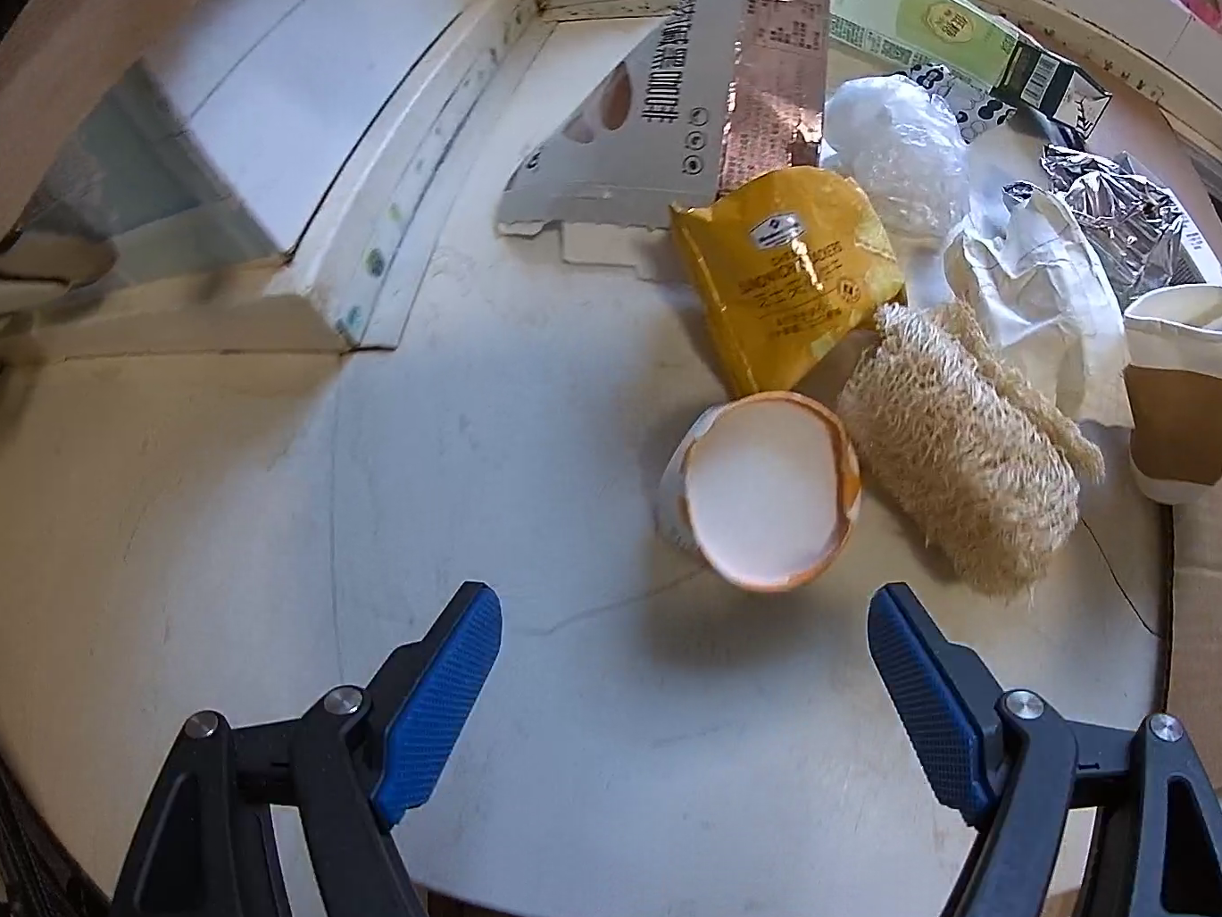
Facing the camera, which way do I nudge the loofah so it gets nearer the paper cup, my right or left?
=> right
Would the left arm have the shorter reach to the foil wrapper, if arms stood at the photo's left and right edges?
=> no
Which way should a virtual pan shift the view, right or left, so that the foil wrapper drifts toward the centre?
=> right
From the camera's view, which side of the paper cup should you push, left or right, to slide it away from the loofah?
=> right
A caption banner slides in from one edge of the photo. From which edge, top or bottom, must it come to cover the loofah before the foil wrapper?
=> bottom
